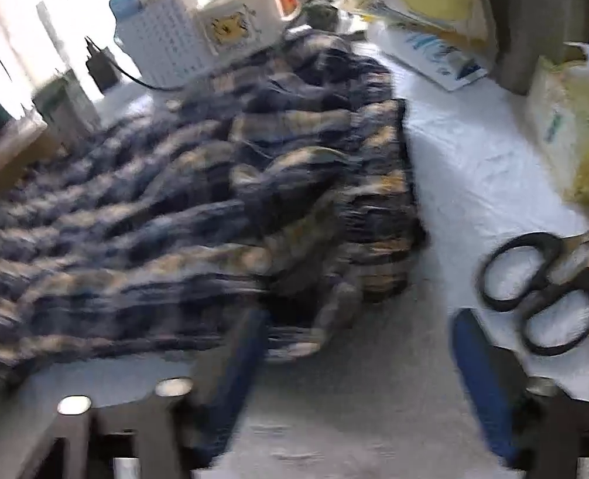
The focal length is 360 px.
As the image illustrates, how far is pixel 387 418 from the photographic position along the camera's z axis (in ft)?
0.42

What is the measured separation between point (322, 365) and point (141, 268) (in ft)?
0.37

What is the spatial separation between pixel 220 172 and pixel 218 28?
28.3 cm

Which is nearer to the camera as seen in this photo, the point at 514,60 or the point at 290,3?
the point at 514,60

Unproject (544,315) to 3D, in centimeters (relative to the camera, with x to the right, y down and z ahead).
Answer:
(10.3, 3.4, 12.3)

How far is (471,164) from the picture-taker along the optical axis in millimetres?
186

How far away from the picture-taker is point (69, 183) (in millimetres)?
328

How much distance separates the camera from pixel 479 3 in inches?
6.92

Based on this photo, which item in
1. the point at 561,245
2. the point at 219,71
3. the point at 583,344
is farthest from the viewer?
the point at 219,71

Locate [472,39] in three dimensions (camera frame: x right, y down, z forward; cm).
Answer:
(12.3, -14.6, 20.8)

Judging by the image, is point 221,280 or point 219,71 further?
point 219,71

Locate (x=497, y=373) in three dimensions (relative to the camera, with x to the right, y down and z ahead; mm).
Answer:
(48, 33, 73)

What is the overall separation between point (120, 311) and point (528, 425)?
0.607ft

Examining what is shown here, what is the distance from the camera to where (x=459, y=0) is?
0.19m

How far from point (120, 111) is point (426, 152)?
1.425 feet

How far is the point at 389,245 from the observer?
13.4 centimetres

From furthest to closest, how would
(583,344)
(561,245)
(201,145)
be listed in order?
1. (201,145)
2. (561,245)
3. (583,344)

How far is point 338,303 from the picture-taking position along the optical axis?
0.423ft

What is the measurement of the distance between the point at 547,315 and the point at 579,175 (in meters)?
0.07

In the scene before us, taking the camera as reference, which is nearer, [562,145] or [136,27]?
[562,145]

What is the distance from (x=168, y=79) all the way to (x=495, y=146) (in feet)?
1.27

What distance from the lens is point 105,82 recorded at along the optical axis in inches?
18.13

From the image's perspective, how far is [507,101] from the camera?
8.16 inches
